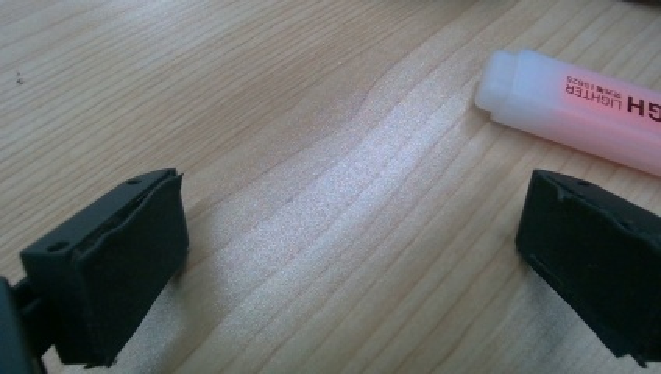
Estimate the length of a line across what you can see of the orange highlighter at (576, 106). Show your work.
True span ≈ 2.4 cm
Edges: (564, 144), (588, 70)
Apparent span = √((588 - 564)² + (144 - 70)²) = 78 px
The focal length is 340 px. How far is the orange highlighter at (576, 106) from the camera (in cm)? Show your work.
Depth = focal length × true span / apparent span = 340 × 2.4 / 78 = 10.5 cm
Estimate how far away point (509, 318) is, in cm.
8.9
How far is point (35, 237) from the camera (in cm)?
9.5
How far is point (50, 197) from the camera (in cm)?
10.0
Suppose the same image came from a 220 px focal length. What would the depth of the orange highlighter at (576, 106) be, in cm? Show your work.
Depth = focal length × true span / apparent span = 220 × 2.4 / 78 = 6.8 cm
